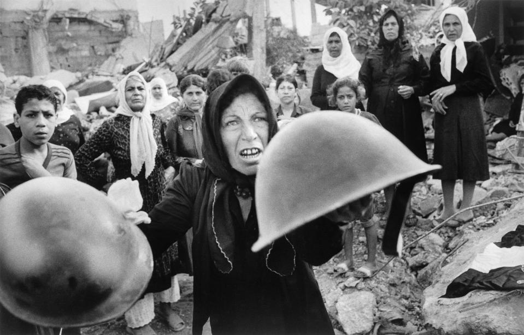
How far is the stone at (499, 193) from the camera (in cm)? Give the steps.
Edge pixels: (489, 194), (509, 191)
True span ≈ 21.2 cm
Span in the image = √((509 − 489)² + (194 − 191)²) = 20 px
Focal length ≈ 470 px
Distance = focal length × true span ÷ span in the image = 470 × 21.2 ÷ 20 = 498.2 cm
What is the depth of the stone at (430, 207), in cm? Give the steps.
Edge pixels: (417, 213), (441, 197)
True span ≈ 30.5 cm
Span in the image = √((441 − 417)² + (213 − 197)²) = 29 px
Distance = focal length × true span ÷ span in the image = 470 × 30.5 ÷ 29 = 494.3 cm
